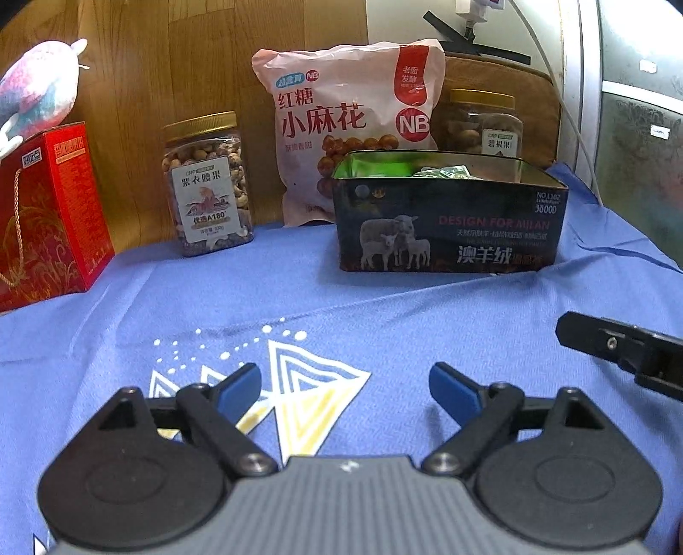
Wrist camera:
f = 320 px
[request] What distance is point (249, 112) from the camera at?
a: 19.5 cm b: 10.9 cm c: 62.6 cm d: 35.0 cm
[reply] d
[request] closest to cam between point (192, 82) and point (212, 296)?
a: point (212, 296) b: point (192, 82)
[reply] a
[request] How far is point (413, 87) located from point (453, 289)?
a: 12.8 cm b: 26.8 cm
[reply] b
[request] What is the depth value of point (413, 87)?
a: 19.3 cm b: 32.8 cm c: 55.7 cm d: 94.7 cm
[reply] b
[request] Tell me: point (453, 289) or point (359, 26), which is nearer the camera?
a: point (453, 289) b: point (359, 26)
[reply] a
